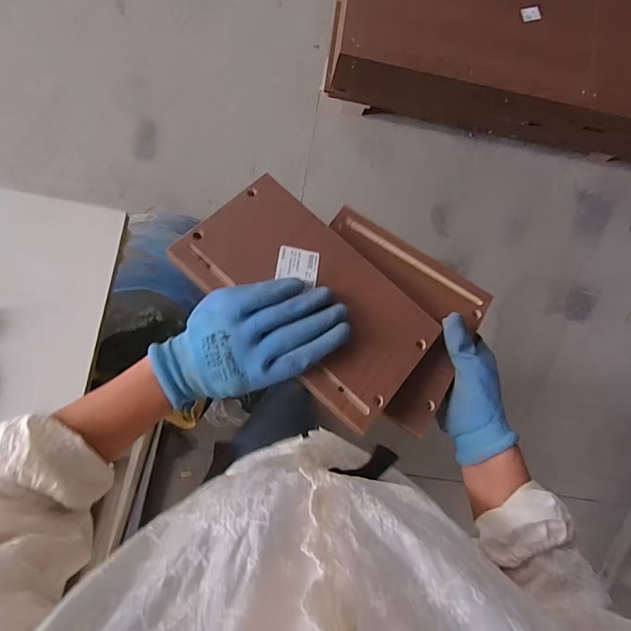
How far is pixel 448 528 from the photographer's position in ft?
1.01

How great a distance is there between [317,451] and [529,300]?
1.44 m

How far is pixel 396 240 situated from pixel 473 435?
0.741ft

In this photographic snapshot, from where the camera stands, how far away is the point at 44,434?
0.33m

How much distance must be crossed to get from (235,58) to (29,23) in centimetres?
73.6

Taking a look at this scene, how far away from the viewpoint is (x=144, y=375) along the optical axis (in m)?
0.37

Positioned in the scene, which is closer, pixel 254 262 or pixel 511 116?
pixel 254 262

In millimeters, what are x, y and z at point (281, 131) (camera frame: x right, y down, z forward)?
(-126, -692, 1499)

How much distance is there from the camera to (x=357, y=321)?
39.7 cm

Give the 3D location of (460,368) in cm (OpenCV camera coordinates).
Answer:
(14.5, 5.2, 41.1)

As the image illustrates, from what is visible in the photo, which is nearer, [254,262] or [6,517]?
[6,517]

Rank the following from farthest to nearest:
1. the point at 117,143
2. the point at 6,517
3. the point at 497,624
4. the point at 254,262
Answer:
the point at 117,143 → the point at 254,262 → the point at 6,517 → the point at 497,624

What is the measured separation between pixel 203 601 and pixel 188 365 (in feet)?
0.63

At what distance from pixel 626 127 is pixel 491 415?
162.9 centimetres

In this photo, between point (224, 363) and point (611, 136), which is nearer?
point (224, 363)

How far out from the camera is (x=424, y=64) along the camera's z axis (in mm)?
1792

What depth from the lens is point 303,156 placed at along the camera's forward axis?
1474mm

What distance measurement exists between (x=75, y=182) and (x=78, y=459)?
139.3cm

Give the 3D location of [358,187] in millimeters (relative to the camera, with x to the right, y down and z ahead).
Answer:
(167, -502, 1574)

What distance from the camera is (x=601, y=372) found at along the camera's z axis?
5.008ft

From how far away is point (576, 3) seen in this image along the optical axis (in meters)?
1.42

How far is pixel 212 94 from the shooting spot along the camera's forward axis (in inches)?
57.70

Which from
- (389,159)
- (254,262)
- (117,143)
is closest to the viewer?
(254,262)
